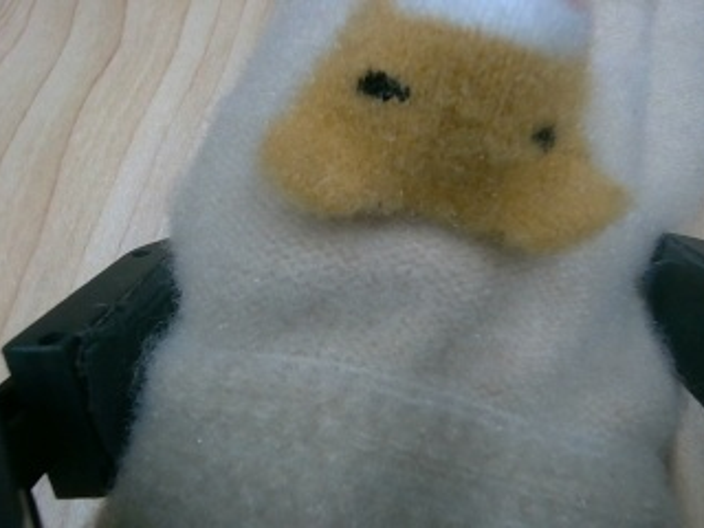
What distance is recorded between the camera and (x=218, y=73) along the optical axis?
12.6cm

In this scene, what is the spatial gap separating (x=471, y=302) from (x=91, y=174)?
0.323 ft

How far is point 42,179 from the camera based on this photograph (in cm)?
11.7

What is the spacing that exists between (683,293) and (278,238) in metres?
0.06

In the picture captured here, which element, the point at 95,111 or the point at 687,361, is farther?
the point at 95,111

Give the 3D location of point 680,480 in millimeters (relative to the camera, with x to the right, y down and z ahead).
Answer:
(61, 40, 83)

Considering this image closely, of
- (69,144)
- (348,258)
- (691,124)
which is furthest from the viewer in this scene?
(69,144)

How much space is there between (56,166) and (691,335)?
5.36 inches

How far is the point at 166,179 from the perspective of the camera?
0.12 meters

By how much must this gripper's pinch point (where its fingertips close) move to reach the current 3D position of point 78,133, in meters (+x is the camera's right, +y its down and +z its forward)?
(-0.080, -0.027, 0.015)

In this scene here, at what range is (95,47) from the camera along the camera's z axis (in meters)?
0.13

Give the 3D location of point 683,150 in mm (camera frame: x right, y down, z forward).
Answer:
(70, -24, 95)

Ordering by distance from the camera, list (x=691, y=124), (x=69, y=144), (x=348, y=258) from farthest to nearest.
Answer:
(x=69, y=144) → (x=691, y=124) → (x=348, y=258)

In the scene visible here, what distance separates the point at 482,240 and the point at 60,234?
0.10 meters

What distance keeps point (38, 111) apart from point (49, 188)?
0.078 feet

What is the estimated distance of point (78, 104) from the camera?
0.12m

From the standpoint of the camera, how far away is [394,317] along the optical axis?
61mm

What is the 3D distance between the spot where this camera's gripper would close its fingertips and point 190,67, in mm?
75

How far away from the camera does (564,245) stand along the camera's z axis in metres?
0.06

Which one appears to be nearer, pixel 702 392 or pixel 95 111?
pixel 702 392

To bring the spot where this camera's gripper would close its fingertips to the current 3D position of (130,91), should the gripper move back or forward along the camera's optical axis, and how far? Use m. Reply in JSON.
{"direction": "forward", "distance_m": 0.019}

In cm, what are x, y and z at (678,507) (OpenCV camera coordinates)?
(5.9, 4.4, 8.1)

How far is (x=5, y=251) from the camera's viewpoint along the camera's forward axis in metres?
0.11

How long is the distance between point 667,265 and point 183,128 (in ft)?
0.36

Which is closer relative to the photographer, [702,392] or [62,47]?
[702,392]

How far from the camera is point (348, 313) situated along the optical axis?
6.1cm

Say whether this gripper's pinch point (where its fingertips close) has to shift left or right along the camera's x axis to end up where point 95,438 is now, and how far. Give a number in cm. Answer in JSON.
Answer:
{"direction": "left", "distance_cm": 4.5}
